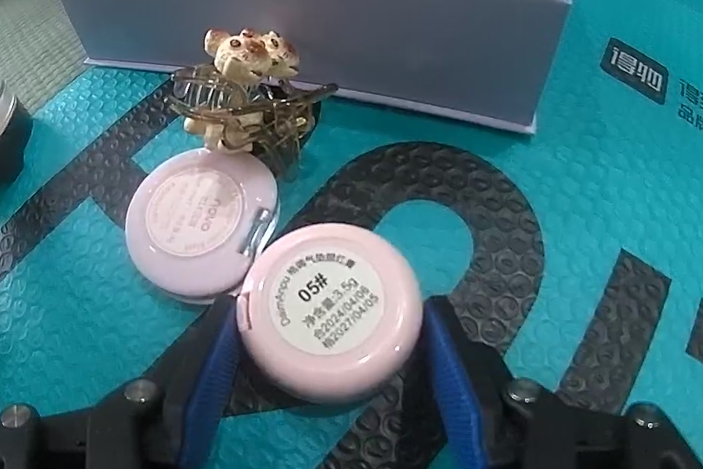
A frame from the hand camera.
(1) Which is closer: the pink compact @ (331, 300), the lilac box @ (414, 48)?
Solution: In the depth comparison of the pink compact @ (331, 300) and the lilac box @ (414, 48), the closer one is the pink compact.
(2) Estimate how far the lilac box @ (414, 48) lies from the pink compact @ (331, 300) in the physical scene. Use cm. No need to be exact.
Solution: The real-world distance between the pink compact @ (331, 300) and the lilac box @ (414, 48) is approximately 9 centimeters.
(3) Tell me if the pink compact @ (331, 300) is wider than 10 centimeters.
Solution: no
